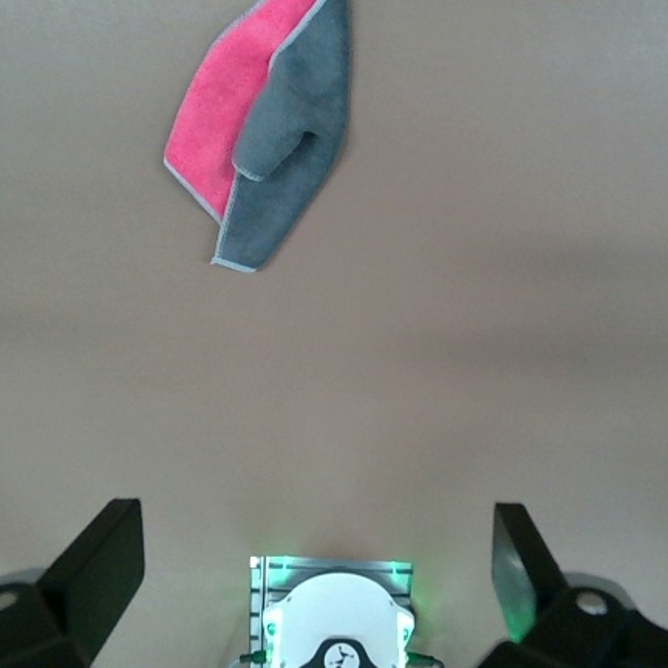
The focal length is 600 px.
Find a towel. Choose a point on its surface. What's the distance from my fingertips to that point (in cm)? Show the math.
Where the fingertips would meet: at (324, 517), depth ≈ 16.4 cm
Towel: at (259, 130), depth ≈ 51.6 cm
Ahead = object depth - fingertip depth = 51.6 - 16.4 = 35.2 cm
Right of the fingertips ≈ -8.0 cm
Down from the fingertips ≈ -20.5 cm
Total distance = √(ahead² + right² + down²) = √(35.2² + (-8.0)² + (-20.5)²) = 41.5 cm
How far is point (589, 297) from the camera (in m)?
0.613
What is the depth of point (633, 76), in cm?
54.3
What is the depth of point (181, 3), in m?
0.517
